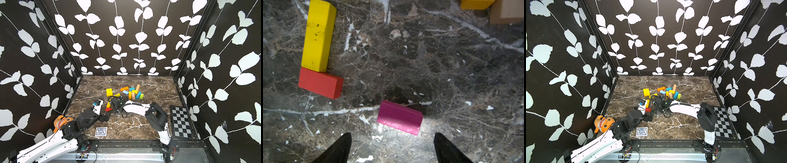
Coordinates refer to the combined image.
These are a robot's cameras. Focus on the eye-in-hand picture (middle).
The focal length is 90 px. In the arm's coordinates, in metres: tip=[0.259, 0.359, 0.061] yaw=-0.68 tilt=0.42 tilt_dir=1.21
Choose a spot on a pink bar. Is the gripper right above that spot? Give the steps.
Pink bar: pixel (399, 117)
Where the gripper would land: (395, 121)
Error right in the picture: about 0.005 m
Error up in the picture: about 0.007 m
Picture right, in the arm's axes = (cos(yaw), sin(yaw)) = (cos(-0.68), sin(-0.68)) = (0.778, -0.629)
Picture up, in the arm's axes = (-sin(yaw), cos(yaw)) = (0.629, 0.778)
Move = error right * picture right + error up * picture up = 0.005 * (0.778, -0.629) + 0.007 * (0.629, 0.778) = (0.008, 0.002) m
New position = tip + move = (0.259, 0.359) + (0.008, 0.002) = (0.267, 0.361) m
Length of the move = sqrt(0.008^2 + 0.002^2) = 0.008 m
Lined up (within 0.02 m)? 0.008 < 0.02, so yes
